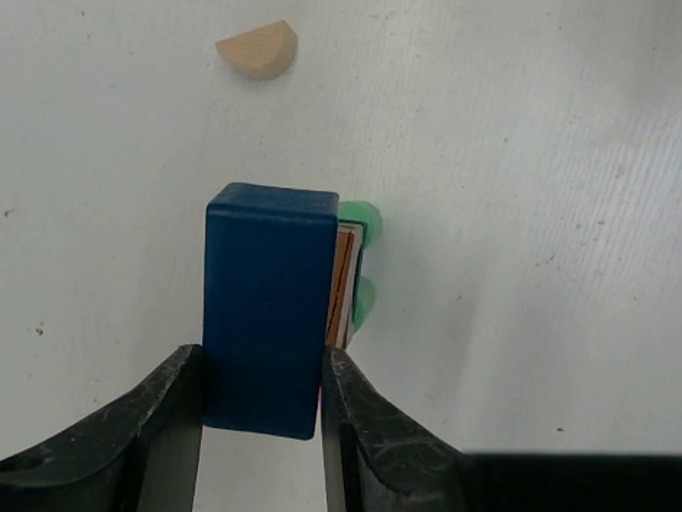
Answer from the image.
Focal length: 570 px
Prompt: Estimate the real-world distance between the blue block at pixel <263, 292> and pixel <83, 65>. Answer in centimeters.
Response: 33 cm

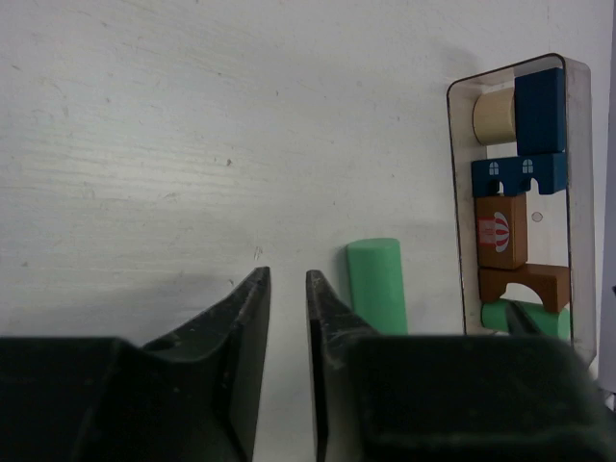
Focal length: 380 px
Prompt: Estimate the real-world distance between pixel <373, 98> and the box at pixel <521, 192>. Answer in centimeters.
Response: 15 cm

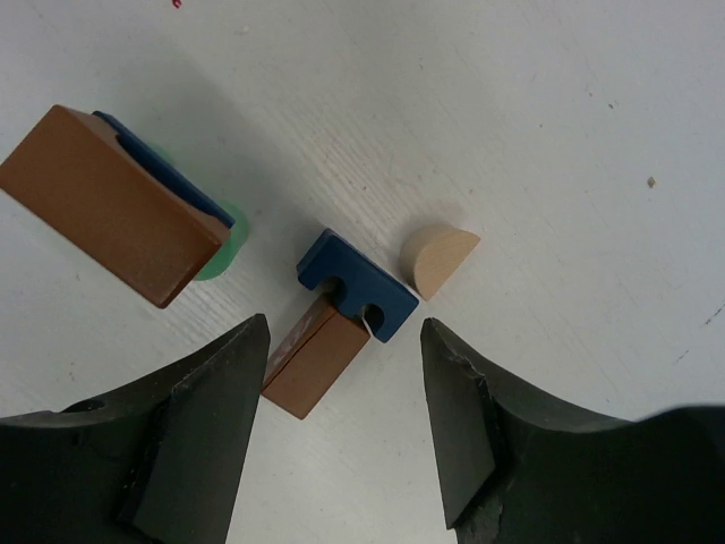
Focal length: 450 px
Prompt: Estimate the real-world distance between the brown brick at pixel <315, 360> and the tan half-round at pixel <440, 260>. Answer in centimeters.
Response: 8 cm

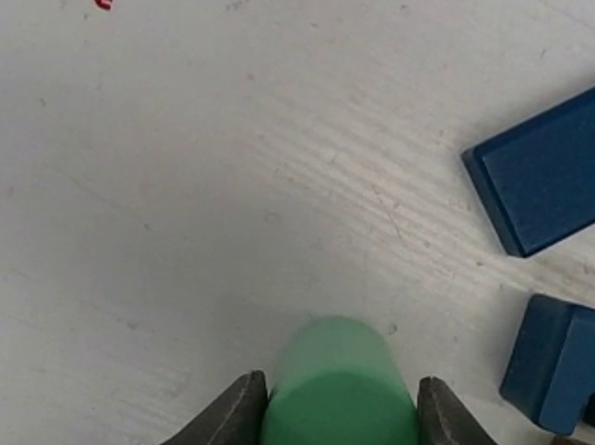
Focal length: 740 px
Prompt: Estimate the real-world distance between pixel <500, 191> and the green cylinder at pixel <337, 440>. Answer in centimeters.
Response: 8 cm

